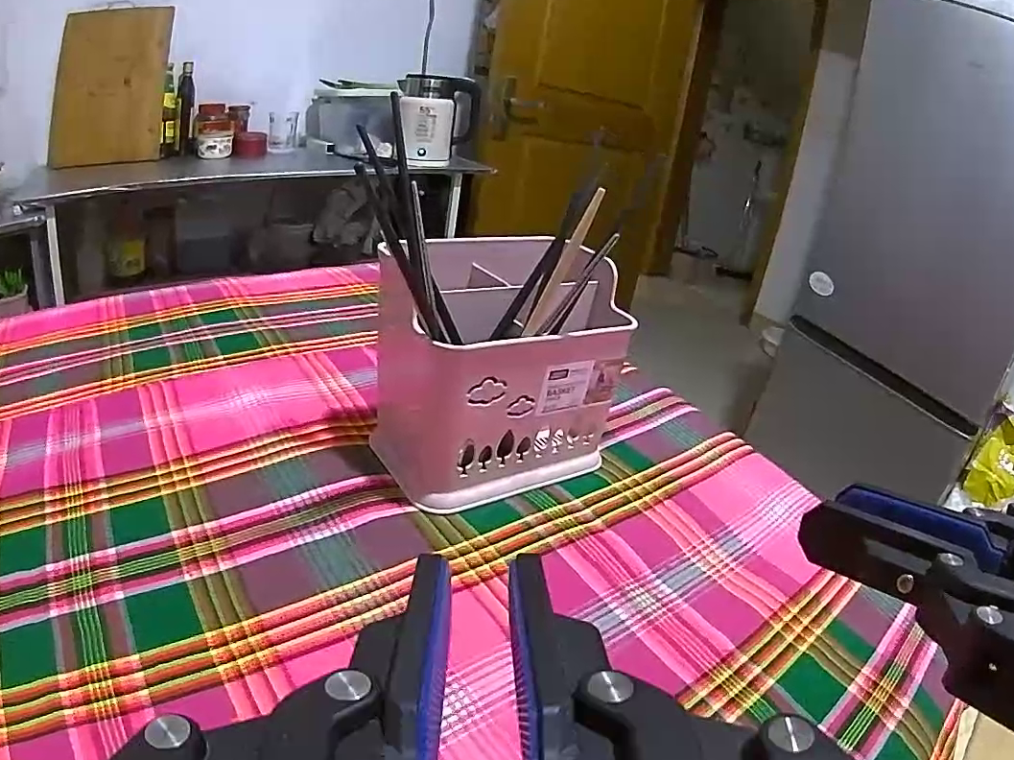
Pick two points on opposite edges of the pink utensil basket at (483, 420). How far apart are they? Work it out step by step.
Real size ≈ 17.8 cm
Edge pixels: (498, 499), (510, 238)
Apparent size = √((510 − 498)² + (499 − 238)²) = 261 px
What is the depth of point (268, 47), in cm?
135.6
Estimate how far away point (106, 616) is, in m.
0.241
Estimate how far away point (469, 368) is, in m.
0.310
